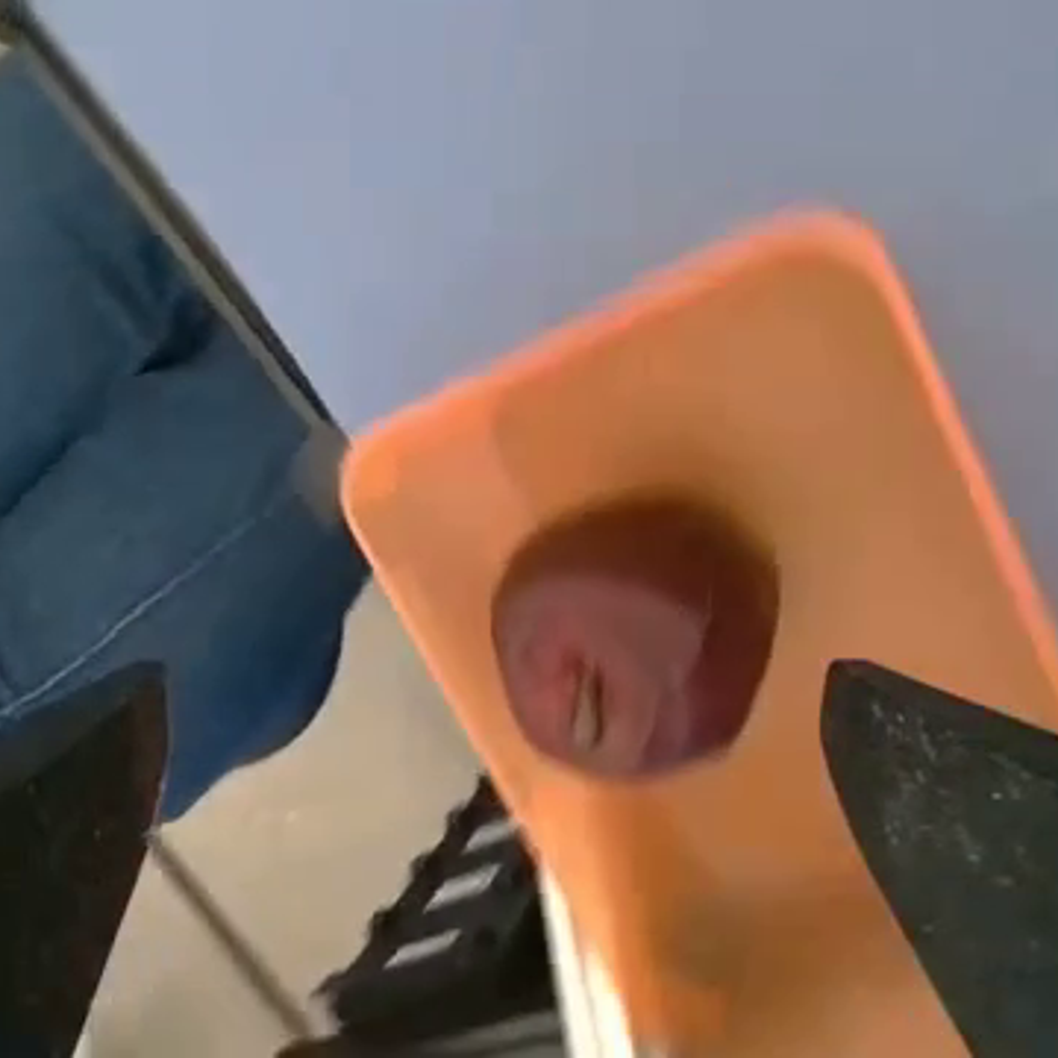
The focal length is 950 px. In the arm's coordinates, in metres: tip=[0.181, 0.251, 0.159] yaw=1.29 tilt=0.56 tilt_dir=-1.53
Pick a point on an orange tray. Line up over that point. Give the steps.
Orange tray: at (739, 392)
Spot straight below the gripper: (783, 330)
Gap right in the picture ≈ -0.008 m
Gap up in the picture ≈ -0.017 m
Picture right, in the arm's axes = (cos(yaw), sin(yaw)) = (cos(1.29), sin(1.29)) = (0.277, 0.961)
Picture up, in the arm's axes = (-sin(yaw), cos(yaw)) = (-0.961, 0.277)
Move = gap right × picture right + gap up × picture up = -0.008 × (0.277, 0.961) + (-0.017) × (-0.961, 0.277) = (0.014, -0.012) m
New position = tip + move = (0.181, 0.251) + (0.014, -0.012) = (0.195, 0.239) m
Distance to move = √(0.014² + (-0.012)²) = 0.018 m
Lined up before moving (within 0.02 m)? 0.018 < 0.02, so yes
